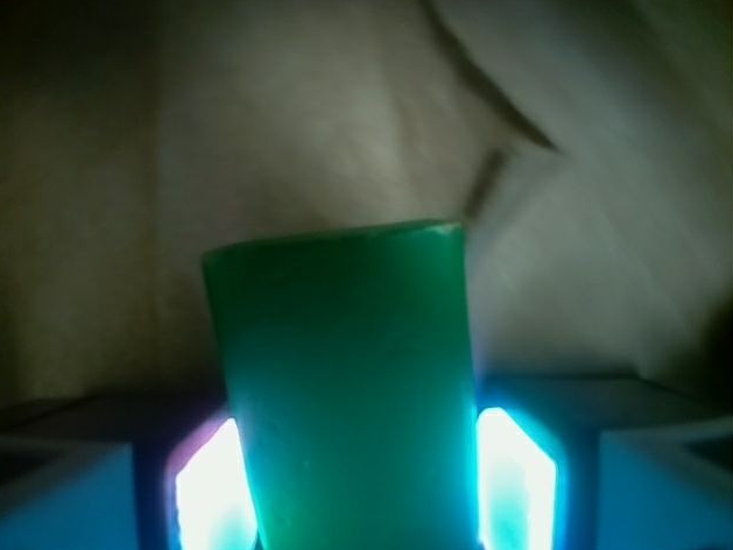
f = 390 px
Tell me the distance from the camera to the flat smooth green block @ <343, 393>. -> 5.2 centimetres
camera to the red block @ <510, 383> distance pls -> Not found
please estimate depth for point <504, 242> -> 6.3 centimetres
